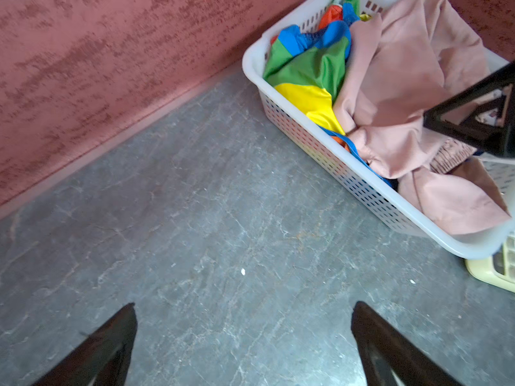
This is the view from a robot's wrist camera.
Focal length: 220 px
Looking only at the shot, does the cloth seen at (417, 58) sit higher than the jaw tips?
Yes.

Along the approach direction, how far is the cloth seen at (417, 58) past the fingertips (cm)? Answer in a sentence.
Counting only the direction the gripper points, the cloth seen at (417, 58) is ahead of the jaw tips by 27.2 centimeters.

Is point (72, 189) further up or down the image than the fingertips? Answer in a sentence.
In the image, point (72, 189) appears further up.

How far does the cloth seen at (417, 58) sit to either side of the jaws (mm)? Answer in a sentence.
Measured sideways from the fingers, the position of the cloth seen at (417, 58) is 237 millimeters right.

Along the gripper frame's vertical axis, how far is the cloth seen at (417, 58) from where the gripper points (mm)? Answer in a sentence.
The TCP, moving up or down in gripper coordinates to center on the cloth seen at (417, 58), needs to go 107 millimeters up.

